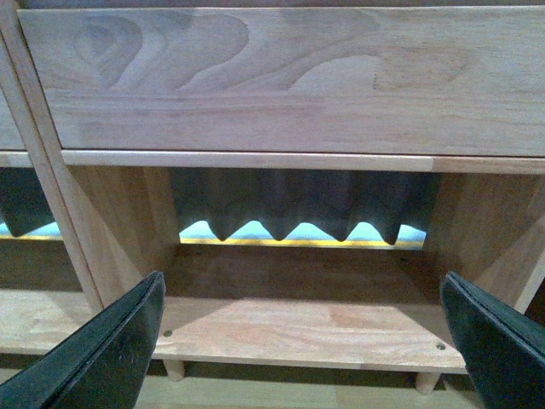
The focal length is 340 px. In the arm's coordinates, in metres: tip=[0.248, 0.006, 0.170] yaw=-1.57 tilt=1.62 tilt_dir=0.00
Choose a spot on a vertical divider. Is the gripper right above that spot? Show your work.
Vertical divider: at (49, 194)
Spot straight below the gripper: below the picture
Error right in the picture ≈ -0.280 m
Error up in the picture ≈ 0.287 m
Picture right, in the arm's axes = (cos(yaw), sin(yaw)) = (cos(-1.57), sin(-1.57)) = (0.001, -1.000)
Picture up, in the arm's axes = (-sin(yaw), cos(yaw)) = (1.000, 0.001)
Move = error right × picture right + error up × picture up = -0.280 × (0.001, -1.000) + 0.287 × (1.000, 0.001) = (0.287, 0.280) m
Goal = tip + move = (0.248, 0.006) + (0.287, 0.280) = (0.535, 0.286) m
Length of the move = √(0.287² + 0.280²) = 0.401 m
Lined up (within 0.02 m)? 0.401 ≥ 0.02, so no
